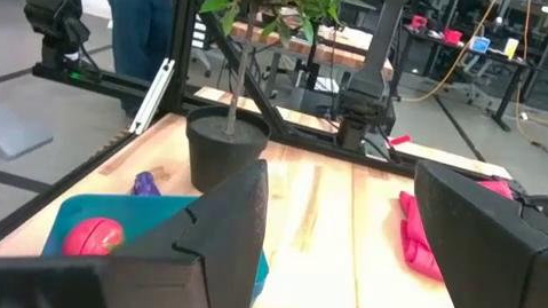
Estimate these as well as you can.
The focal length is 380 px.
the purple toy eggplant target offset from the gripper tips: 220 millimetres left; 198 millimetres down; 309 millimetres forward
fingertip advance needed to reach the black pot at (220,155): 340 millimetres
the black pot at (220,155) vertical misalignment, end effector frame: 168 millimetres down
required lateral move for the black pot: left
